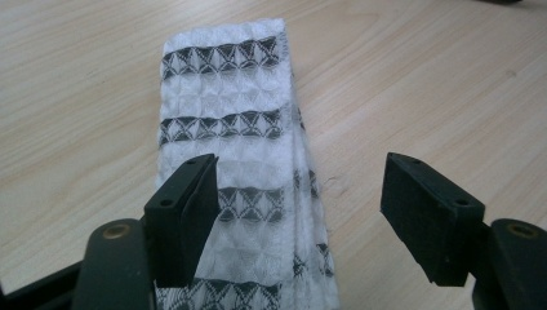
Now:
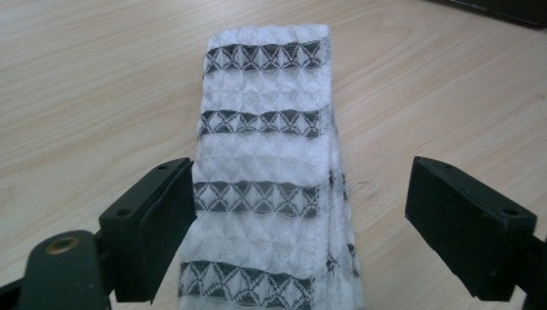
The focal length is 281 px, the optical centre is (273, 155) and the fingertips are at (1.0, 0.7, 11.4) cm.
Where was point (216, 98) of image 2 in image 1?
[173, 105]
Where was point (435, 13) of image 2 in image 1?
out of view
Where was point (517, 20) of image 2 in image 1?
out of view
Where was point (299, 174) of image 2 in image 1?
[262, 177]
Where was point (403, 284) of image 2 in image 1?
[380, 279]
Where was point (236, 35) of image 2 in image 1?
[190, 37]
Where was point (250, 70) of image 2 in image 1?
[208, 72]
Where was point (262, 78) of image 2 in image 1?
[220, 80]
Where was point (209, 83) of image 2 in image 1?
[167, 89]
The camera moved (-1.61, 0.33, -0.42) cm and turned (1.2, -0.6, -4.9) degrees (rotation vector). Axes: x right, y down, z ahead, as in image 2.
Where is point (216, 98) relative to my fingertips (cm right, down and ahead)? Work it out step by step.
Same point in image 1: (173, 105)
Lens distortion: small
Without the rotation = (173, 105) rotated by (-1.2, 0.6, 4.9) degrees = (181, 103)
Parallax in x = 181 - 216 = -35 px
Pixels from centre = 181 - 273 = -92 px
Depth = (focal length * move right - pixels from centre * move ahead) / parallax = (281 * (-1.61) - (-92) * (-0.42)) / (-35) = (-452.41 - 38.64) / (-35) = -491.05 / (-35) = 14.0 cm
Right of the camera = (x - centre x) * depth / focal length = (216 - 273) * 14.0 / 281 = -2.8 cm
Down from the camera = (y - centre y) * depth / focal length = (98 - 155) * 14.0 / 281 = -2.8 cm
From the fingertips = (right, down, depth) - fingertips = (-2.8, -2.8, 14.0) - (1.0, 0.7, 11.4) = (-3.8, -3.5, 2.6) cm
Between the fingers? no
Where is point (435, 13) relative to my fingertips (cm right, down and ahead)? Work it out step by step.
Same point in image 1: out of view, so can't triangulate
Estimated depth ≈ 21.1 cm
Right of the camera ≈ 12.3 cm
Down from the camera ≈ -10.8 cm
From the fingertips = (right, down, depth) - fingertips = (12.3, -10.8, 21.1) - (1.0, 0.7, 11.4) = (11.3, -11.5, 9.7) cm
Between the fingers? no
